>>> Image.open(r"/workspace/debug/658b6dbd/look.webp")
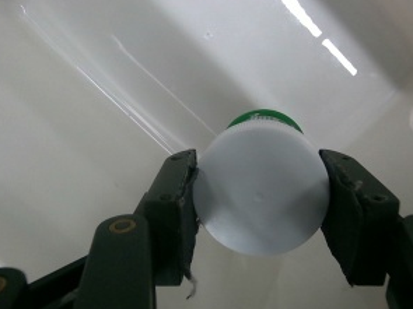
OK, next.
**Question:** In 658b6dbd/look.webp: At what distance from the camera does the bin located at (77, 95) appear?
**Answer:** About 196 mm

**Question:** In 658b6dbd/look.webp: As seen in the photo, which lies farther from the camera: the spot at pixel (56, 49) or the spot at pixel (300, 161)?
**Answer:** The spot at pixel (56, 49)

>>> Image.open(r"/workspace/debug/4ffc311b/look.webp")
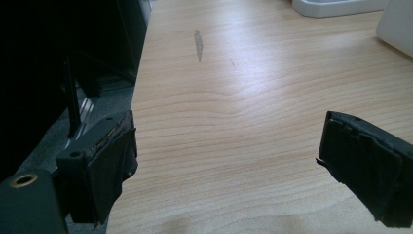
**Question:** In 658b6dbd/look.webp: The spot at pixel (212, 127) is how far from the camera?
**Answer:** About 200 mm

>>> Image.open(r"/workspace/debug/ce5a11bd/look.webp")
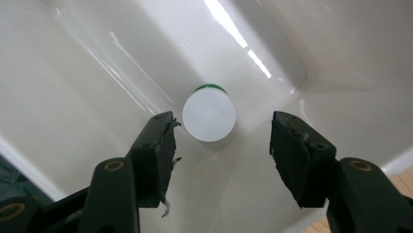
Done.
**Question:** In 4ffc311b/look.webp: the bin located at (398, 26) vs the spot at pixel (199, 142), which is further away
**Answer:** The bin located at (398, 26)

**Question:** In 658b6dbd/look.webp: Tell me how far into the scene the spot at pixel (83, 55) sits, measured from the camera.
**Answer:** About 205 mm

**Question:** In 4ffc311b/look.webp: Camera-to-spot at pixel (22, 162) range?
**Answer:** About 930 mm

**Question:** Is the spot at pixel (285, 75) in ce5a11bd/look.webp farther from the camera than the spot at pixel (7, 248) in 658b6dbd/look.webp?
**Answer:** Yes

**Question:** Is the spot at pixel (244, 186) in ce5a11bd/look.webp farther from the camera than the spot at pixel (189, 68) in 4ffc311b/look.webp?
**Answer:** No

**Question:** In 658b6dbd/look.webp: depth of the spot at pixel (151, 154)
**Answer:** About 204 mm

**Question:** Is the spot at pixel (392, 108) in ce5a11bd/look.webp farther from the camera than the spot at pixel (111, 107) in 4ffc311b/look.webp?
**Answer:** No

